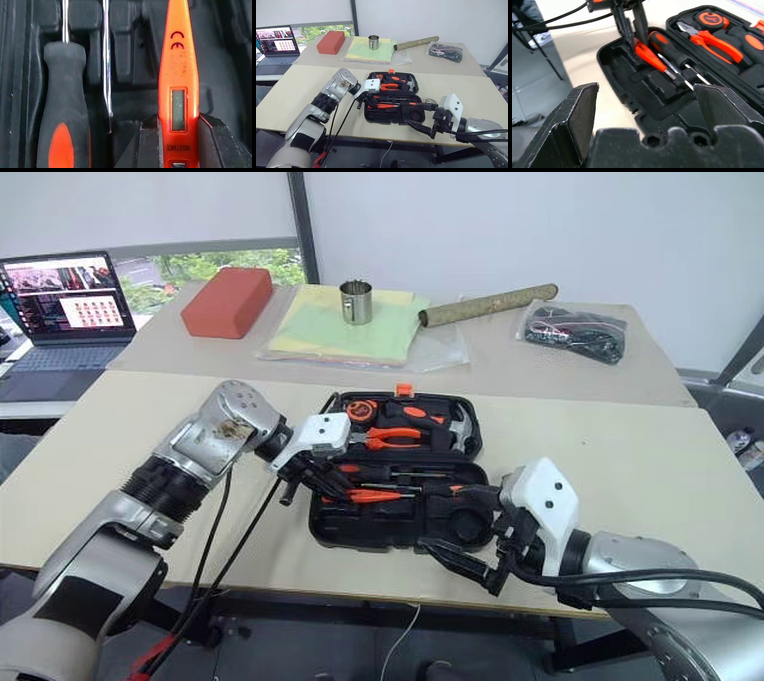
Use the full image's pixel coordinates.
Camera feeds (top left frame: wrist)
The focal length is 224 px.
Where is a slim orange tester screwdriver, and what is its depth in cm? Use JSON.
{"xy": [178, 86], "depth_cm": 9.1}
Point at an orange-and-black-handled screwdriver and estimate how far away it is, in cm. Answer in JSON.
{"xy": [64, 160], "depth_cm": 10.0}
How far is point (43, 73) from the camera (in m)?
0.115
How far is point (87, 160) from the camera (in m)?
0.105
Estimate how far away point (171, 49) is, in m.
0.093
